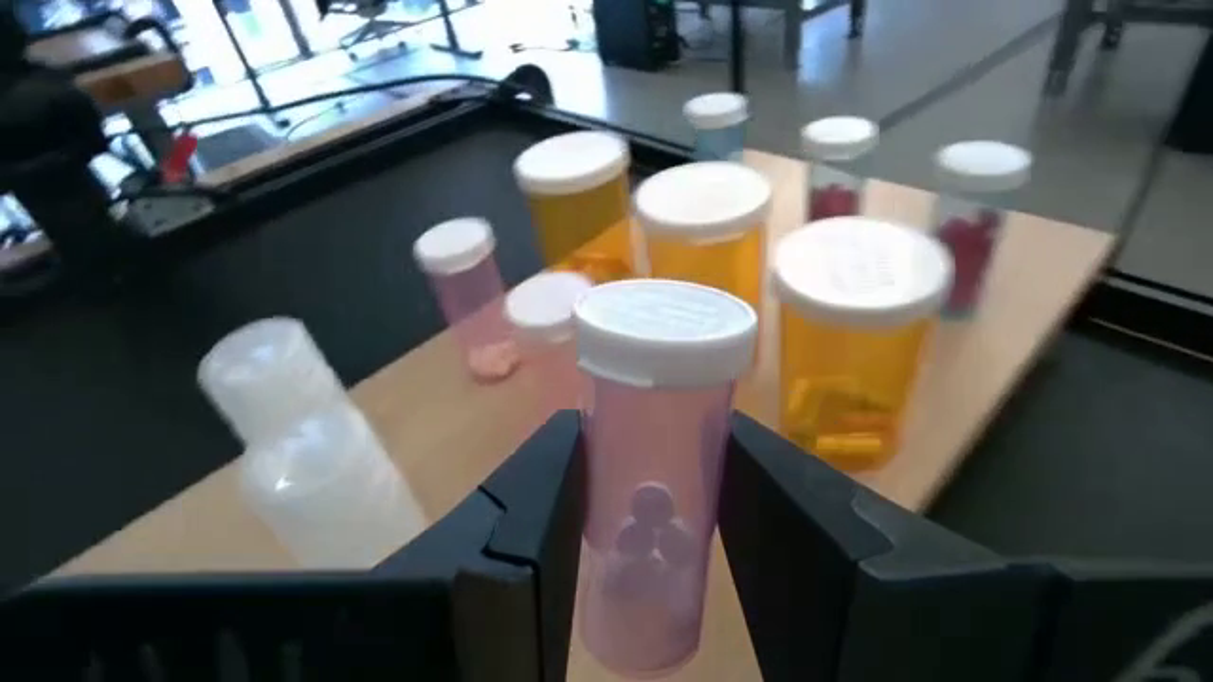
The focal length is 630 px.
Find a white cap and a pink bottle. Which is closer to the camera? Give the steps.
White cap: at (668, 332), depth ≈ 8.4 cm
Pink bottle: at (452, 249), depth ≈ 22.4 cm
Comparison: 8.4 < 22.4
Answer: white cap
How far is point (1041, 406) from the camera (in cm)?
25.2
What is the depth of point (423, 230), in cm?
47.0
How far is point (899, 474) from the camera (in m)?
0.200
